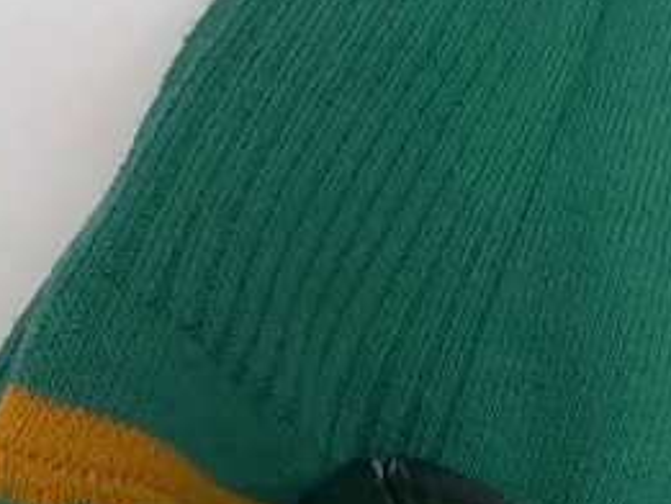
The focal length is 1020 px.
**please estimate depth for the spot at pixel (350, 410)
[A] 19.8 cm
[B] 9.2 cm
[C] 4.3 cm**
[B]

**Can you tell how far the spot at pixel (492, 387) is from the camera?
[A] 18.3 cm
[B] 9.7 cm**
[B]

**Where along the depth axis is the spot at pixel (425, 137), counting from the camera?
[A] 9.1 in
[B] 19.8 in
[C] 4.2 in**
[C]

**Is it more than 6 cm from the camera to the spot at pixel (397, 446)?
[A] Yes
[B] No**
[A]

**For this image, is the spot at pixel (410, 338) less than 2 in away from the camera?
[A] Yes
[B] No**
[B]

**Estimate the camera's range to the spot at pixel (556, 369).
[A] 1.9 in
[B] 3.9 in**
[B]

